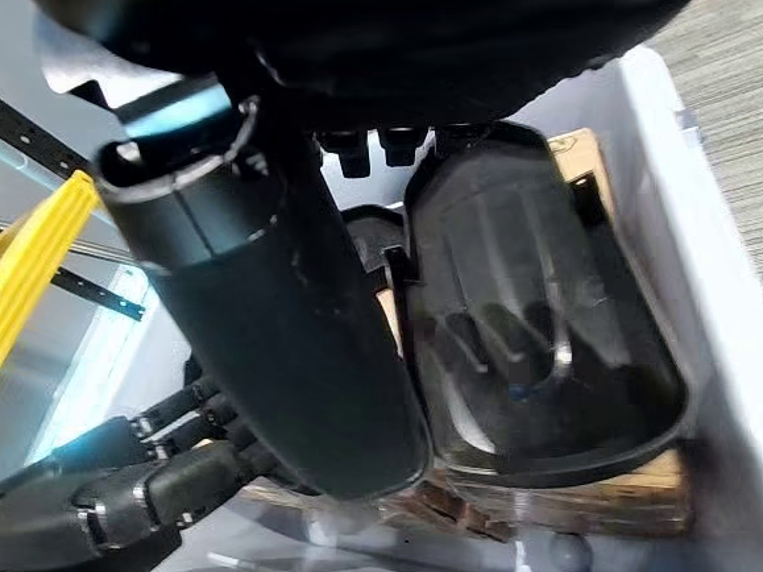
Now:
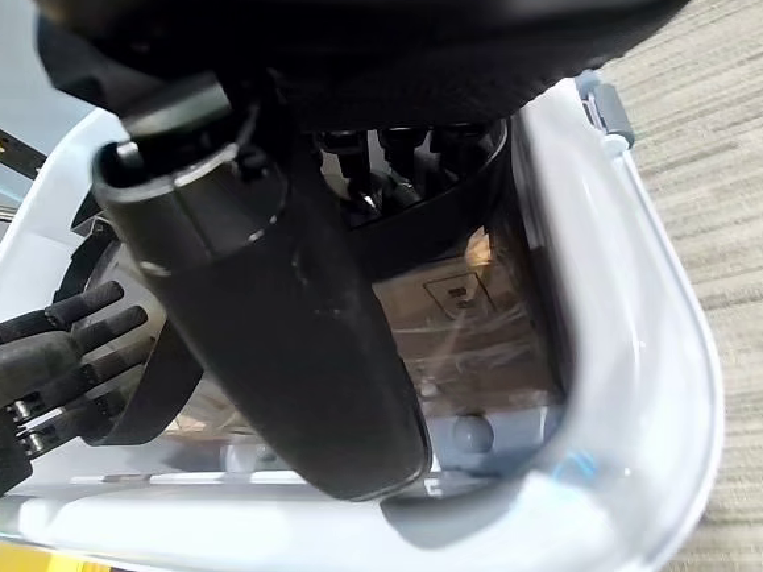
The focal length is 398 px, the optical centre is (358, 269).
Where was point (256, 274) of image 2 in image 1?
on the gripper
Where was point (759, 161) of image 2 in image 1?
out of view
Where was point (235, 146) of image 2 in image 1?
on the gripper
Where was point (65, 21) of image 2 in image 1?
on the gripper
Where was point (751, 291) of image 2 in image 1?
out of view
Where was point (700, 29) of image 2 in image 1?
out of view
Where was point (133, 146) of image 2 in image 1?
on the gripper
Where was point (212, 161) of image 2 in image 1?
on the gripper
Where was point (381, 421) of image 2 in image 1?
on the gripper
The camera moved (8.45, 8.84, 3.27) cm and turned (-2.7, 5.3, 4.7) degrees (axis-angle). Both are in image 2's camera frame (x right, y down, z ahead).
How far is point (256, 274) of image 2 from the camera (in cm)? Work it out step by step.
Match in image 1: it moves with the camera, so can't triangulate
Depth by eye ≈ 5.5 cm
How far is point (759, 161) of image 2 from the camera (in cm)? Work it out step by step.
Match in image 1: out of view, so can't triangulate
Depth by eye ≈ 50.3 cm
